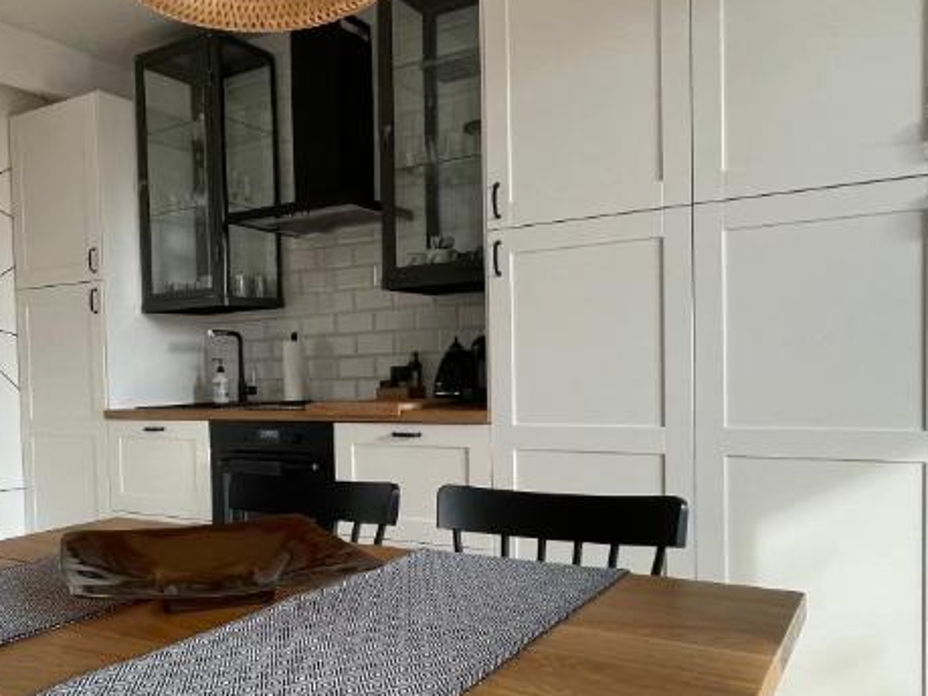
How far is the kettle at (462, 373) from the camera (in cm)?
312.7
